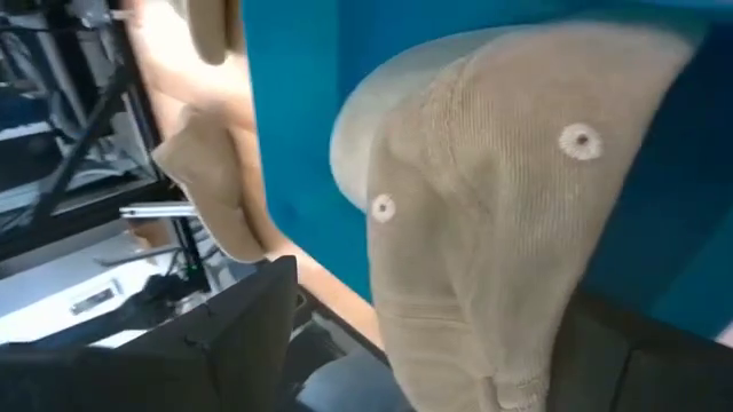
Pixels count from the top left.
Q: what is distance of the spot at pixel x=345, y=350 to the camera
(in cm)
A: 45.9 centimetres
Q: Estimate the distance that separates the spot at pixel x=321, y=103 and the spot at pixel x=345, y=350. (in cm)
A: 31.2 centimetres
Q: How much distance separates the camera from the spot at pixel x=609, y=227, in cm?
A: 18.3 centimetres
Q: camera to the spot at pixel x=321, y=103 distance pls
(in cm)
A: 27.8 centimetres
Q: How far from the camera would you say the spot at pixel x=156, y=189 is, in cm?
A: 72.6 centimetres
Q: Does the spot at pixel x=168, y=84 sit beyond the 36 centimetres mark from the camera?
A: Yep
